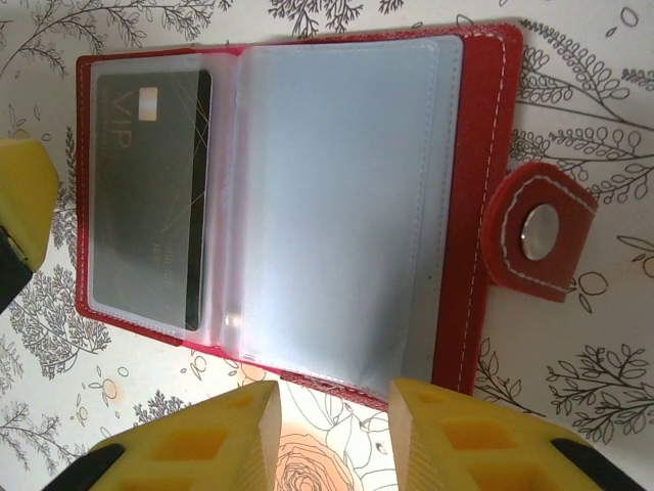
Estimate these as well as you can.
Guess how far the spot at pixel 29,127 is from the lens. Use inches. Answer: 7.1 inches
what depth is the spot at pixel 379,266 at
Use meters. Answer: 0.108 meters
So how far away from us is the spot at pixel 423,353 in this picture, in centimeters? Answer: 10.6 centimeters
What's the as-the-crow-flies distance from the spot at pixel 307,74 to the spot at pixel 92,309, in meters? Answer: 0.125 meters
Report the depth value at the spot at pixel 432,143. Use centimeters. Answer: 10.1 centimeters
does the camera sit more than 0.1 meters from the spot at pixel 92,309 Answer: yes
